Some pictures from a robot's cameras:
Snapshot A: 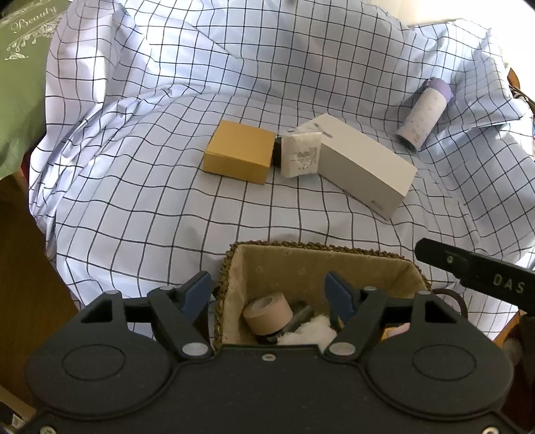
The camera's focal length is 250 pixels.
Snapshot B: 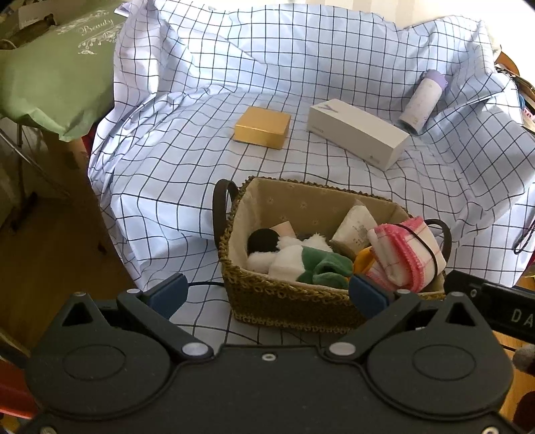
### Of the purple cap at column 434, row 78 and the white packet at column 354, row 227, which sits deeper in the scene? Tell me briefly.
The purple cap.

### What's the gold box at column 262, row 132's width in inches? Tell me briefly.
Looks like 3.5 inches.

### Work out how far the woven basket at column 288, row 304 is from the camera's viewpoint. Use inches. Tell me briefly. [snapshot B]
7.7 inches or so.

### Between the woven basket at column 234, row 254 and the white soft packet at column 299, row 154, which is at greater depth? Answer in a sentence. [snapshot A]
The white soft packet is deeper.

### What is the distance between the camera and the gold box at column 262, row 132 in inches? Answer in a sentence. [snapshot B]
The depth is 15.6 inches.

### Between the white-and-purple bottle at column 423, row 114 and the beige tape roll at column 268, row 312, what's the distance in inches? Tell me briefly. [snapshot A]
Just about 18.8 inches.

